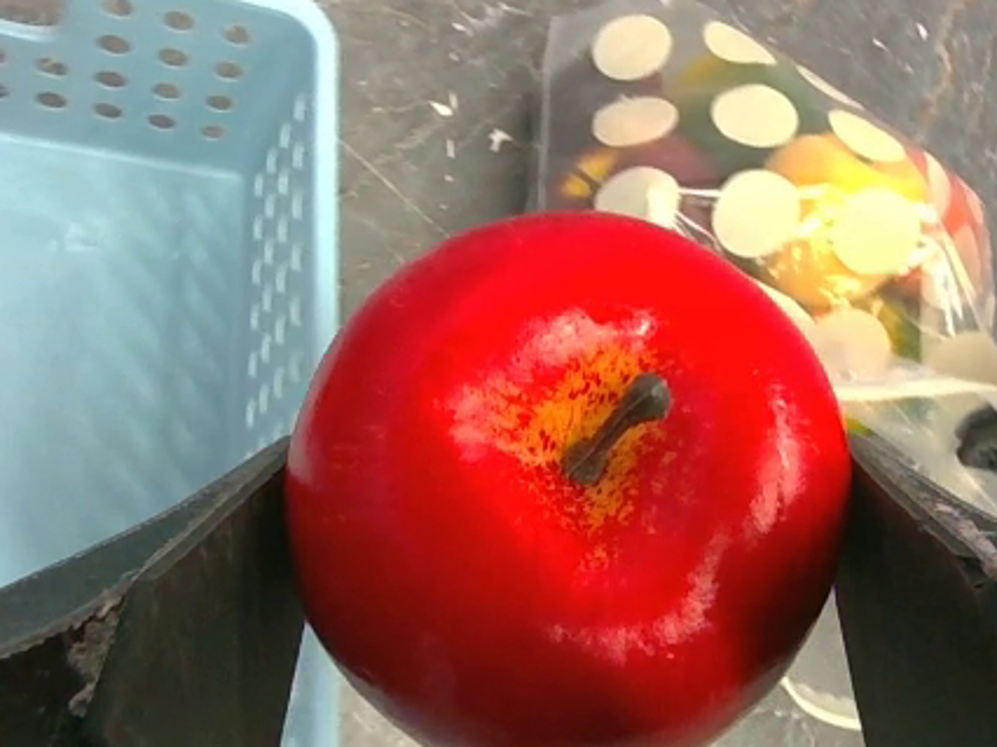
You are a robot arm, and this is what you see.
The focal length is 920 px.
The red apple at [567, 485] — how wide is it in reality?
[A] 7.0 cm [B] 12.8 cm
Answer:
A
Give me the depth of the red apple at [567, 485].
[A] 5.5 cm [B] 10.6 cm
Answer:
B
